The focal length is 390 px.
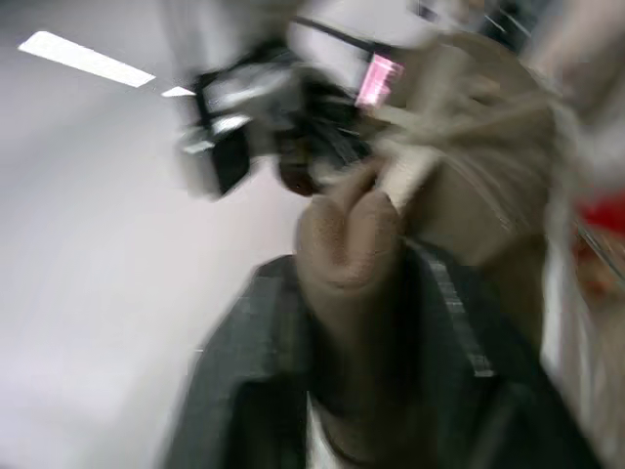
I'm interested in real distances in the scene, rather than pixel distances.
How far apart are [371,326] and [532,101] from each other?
10.7 centimetres

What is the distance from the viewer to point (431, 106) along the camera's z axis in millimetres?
129

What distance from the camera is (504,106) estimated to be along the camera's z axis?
128 mm

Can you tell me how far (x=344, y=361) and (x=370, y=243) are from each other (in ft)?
0.08

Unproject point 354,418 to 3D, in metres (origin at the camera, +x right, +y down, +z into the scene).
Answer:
(0.008, 0.040, 0.083)

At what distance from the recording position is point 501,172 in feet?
0.39

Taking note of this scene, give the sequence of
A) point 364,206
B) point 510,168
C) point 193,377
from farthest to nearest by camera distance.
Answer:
point 510,168
point 364,206
point 193,377

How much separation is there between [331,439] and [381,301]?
41 mm

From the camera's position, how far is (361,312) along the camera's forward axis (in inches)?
2.77

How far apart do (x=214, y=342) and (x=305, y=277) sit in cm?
2.1

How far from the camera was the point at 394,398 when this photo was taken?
7.9 cm

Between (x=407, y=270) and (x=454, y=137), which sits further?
(x=454, y=137)

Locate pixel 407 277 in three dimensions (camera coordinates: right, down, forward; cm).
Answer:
(1.8, 0.9, 7.8)

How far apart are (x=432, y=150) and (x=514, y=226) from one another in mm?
33

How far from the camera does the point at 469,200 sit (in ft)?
0.36

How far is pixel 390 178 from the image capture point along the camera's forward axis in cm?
11.1

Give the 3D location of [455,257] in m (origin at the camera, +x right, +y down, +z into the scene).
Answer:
(0.028, 0.005, 0.079)

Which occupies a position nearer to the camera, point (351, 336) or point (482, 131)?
point (351, 336)

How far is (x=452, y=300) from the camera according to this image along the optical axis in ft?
0.22

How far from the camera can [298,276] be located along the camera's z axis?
0.260 ft

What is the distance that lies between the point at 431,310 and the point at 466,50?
0.354 feet

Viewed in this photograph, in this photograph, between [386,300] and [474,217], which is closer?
[386,300]

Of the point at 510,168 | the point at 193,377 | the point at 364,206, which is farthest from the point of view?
the point at 510,168
